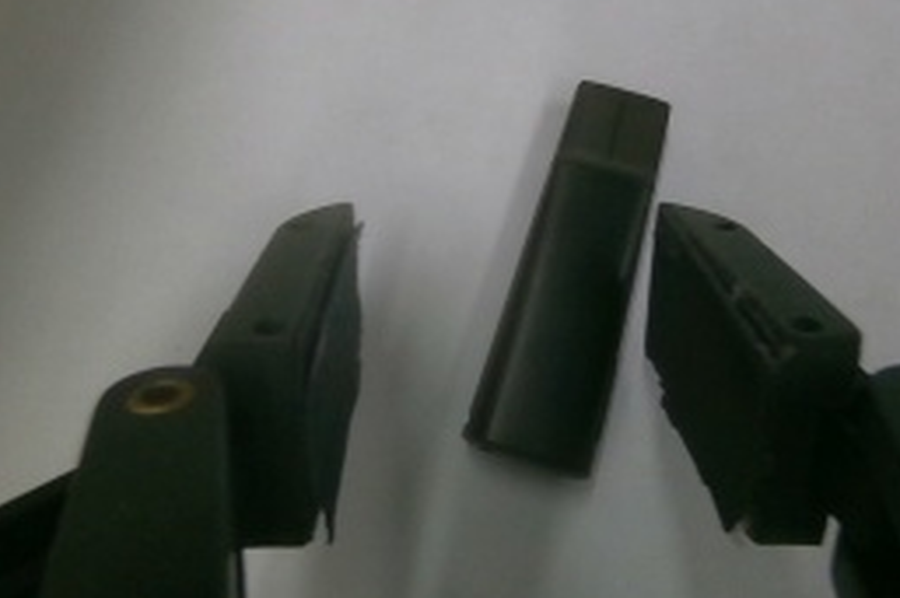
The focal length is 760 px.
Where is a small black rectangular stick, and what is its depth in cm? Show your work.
Location: (572, 281)
Opposite edges: (524, 458), (640, 95)
Apparent size = √((640 - 524)² + (458 - 95)²) = 381 px
Actual size ≈ 6.1 cm
Distance = focal length × actual size / apparent size = 760 × 6.1 / 381 = 12.2 cm
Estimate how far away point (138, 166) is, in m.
0.130
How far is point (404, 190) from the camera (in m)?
0.127
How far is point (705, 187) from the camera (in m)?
0.127
